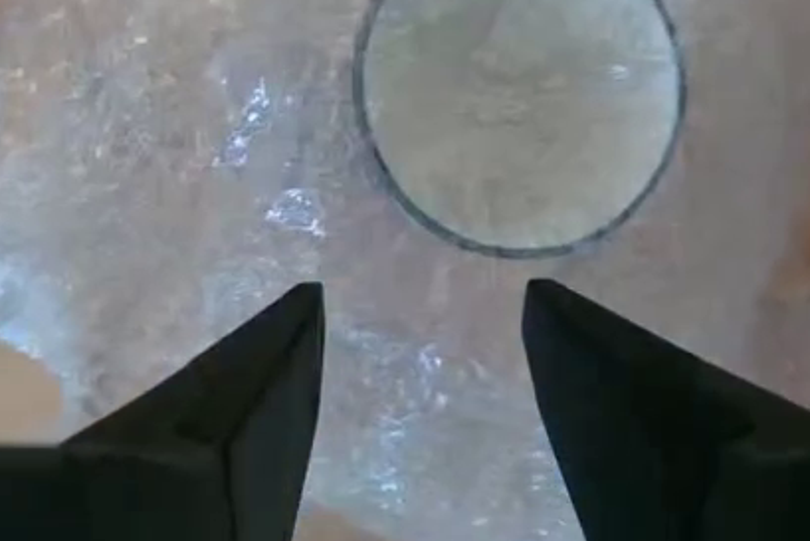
(1) Is the gripper currently to the right of the mug, so that it must move left?
Solution: nope
(2) Using the camera on my hand, how far up or down is the mug from where I point in metres?
Solution: up 0.008 m
(3) In the approach direction, what's the distance between the fingertips and the mug in metres?
Solution: 0.175 m
